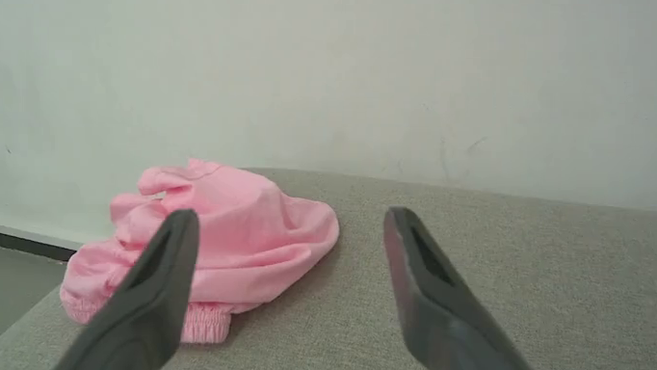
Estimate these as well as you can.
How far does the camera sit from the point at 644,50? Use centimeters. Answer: I'd estimate 48.8cm.
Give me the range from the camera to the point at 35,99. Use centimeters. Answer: 81.8cm, roughly.
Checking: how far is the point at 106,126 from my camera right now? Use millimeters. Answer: Estimated at 797mm.
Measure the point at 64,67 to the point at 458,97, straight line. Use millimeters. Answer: Around 628mm, point to point.
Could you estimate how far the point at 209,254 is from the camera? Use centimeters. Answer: 31.9cm from the camera.
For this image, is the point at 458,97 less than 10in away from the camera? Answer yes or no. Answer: no
